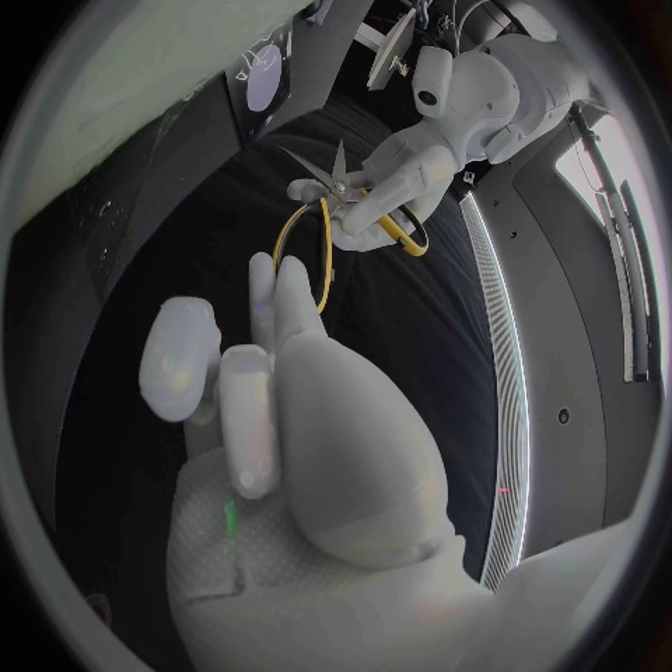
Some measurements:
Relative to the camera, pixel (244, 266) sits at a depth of 504 millimetres.
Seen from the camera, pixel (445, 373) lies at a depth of 832 millimetres.
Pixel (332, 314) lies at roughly 617 millimetres from the camera.
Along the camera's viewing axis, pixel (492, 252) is 1377 millimetres out.
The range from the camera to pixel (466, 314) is 1103 millimetres.
